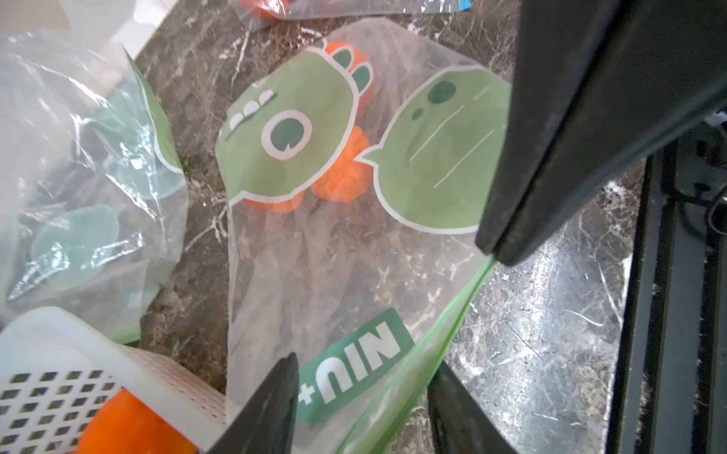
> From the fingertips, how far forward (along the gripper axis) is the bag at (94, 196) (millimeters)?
176 millimeters
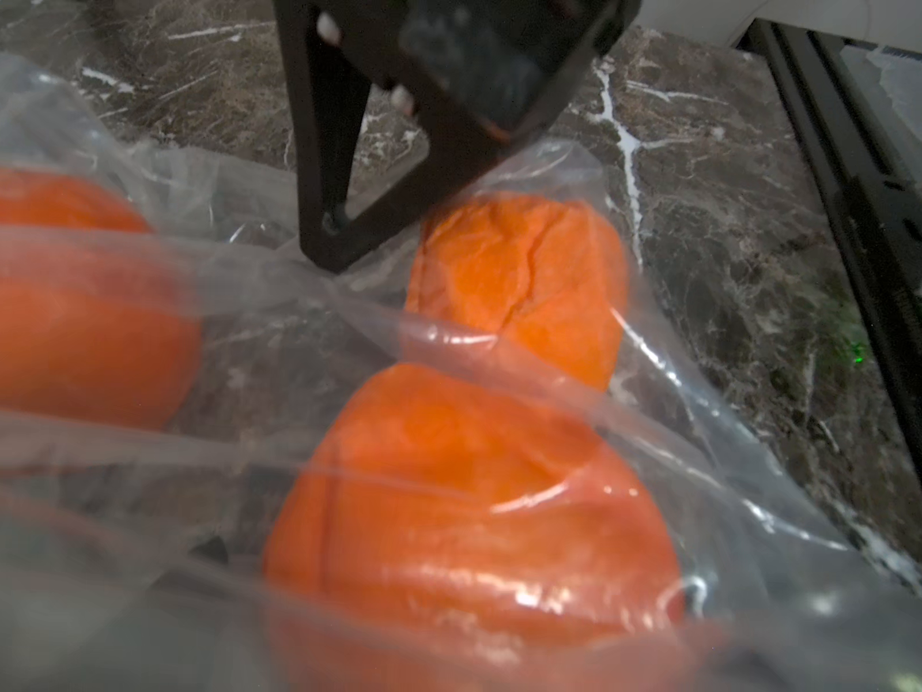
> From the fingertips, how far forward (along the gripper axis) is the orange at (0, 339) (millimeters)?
16 millimeters
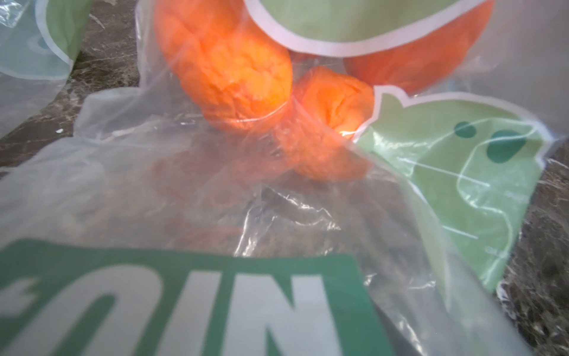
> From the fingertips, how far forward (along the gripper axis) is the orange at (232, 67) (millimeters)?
50 millimeters
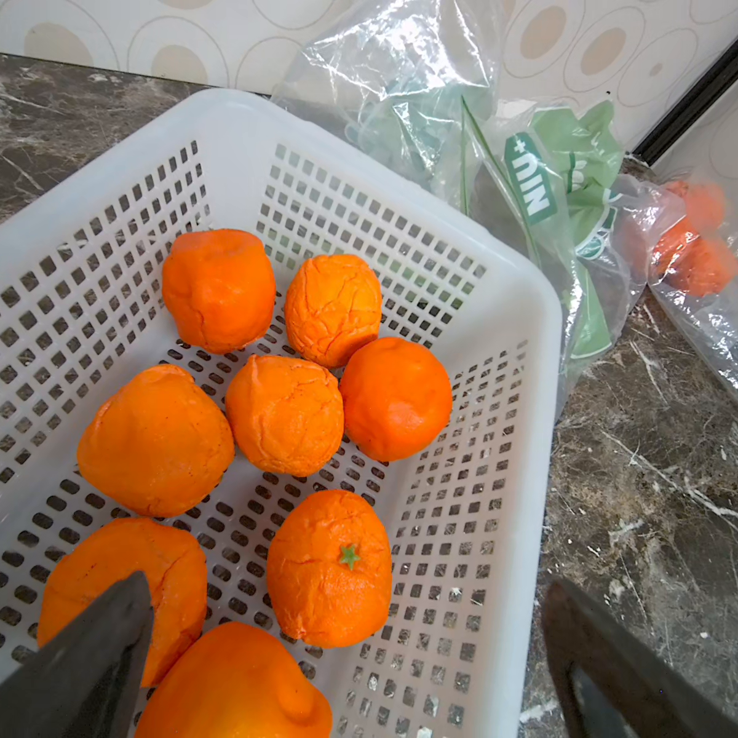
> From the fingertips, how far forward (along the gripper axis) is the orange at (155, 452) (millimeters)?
88 millimeters
